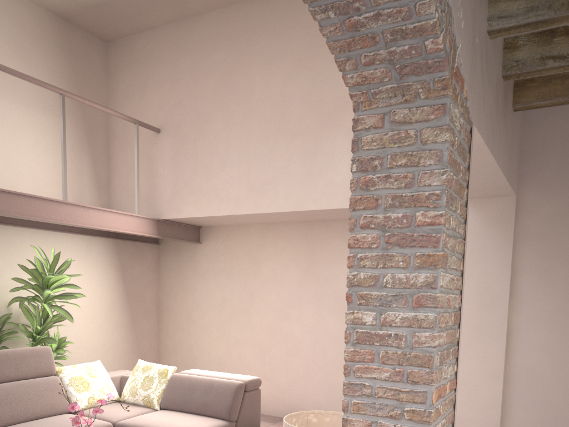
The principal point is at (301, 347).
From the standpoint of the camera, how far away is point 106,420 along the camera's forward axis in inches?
164

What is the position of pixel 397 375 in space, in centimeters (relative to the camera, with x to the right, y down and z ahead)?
(39, 11, 206)

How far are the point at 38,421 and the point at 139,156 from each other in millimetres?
3259

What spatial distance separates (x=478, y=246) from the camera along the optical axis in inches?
157

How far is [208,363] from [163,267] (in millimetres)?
1422

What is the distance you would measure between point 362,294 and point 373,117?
0.71m

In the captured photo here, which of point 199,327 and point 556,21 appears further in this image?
point 199,327

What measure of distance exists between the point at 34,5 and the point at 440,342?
5.56 metres

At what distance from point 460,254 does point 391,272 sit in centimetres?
43

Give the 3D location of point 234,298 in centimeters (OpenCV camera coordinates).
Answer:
(-81, -60, 609)

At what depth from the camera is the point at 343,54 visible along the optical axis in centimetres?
185

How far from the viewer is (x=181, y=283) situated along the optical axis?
21.2ft

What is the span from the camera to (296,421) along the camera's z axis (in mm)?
2671

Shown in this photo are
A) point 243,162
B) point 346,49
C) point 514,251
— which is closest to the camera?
point 346,49

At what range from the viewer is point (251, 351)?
6.04m

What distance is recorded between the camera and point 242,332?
6072 mm

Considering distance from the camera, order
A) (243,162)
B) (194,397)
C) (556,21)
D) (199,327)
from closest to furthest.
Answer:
(556,21)
(194,397)
(243,162)
(199,327)

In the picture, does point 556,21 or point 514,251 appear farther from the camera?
point 514,251

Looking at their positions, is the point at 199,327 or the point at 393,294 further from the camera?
the point at 199,327

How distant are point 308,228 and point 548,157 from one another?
98.7 inches

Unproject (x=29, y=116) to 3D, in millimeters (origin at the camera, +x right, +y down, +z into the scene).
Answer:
(-2733, -2328, 5064)

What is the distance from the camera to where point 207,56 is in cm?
515

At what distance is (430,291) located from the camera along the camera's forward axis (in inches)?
77.6
